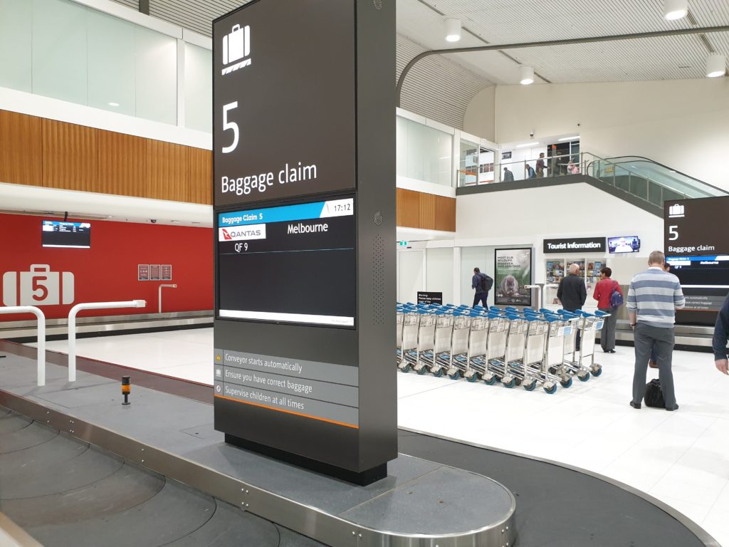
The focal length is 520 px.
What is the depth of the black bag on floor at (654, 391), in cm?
592.2
